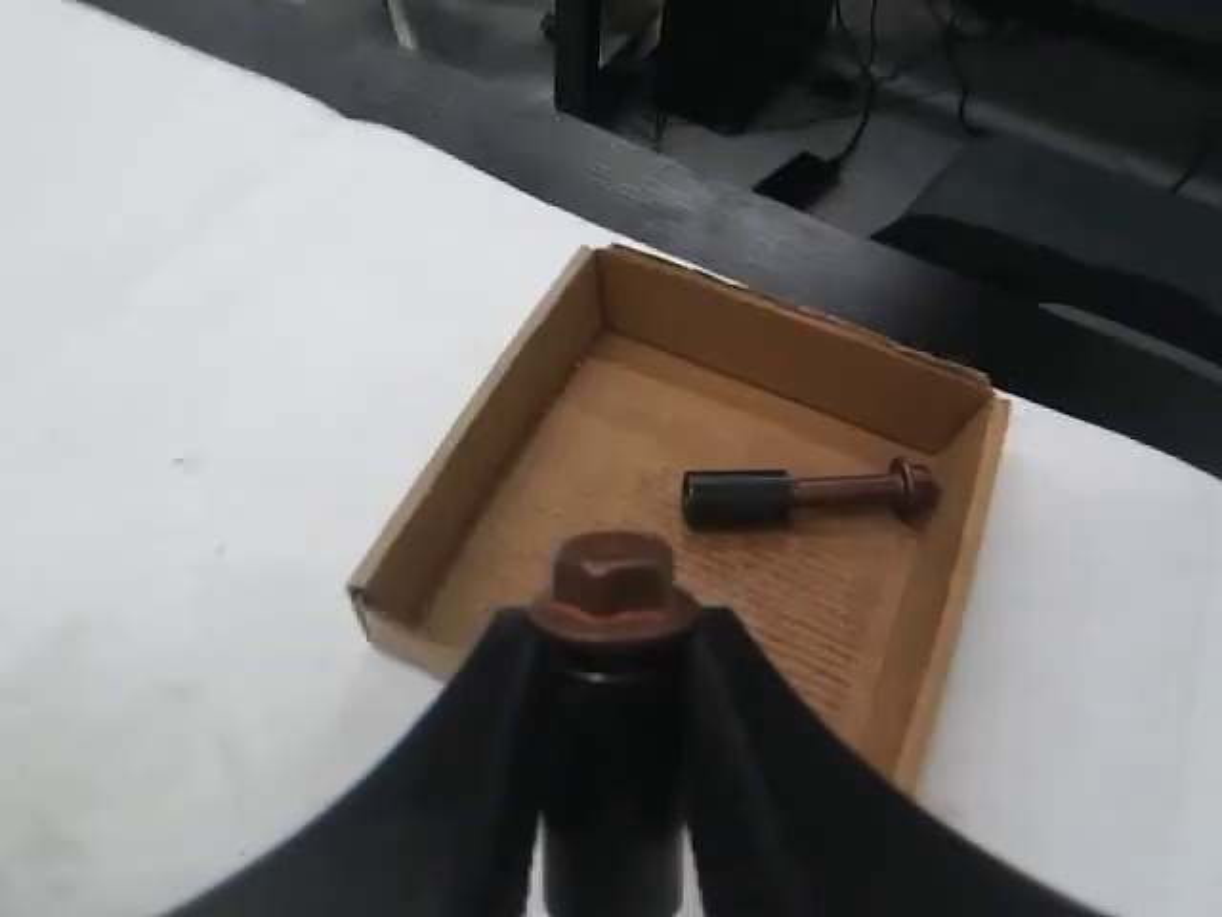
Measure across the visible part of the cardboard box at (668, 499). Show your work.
Real size ≈ 15.6 cm
Opposite edges: (448, 438), (969, 582)
Size in the image = √((969 − 448)² + (582 − 438)²) = 541 px
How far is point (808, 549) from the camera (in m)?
0.31
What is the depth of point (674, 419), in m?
0.34
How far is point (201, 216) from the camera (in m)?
0.39
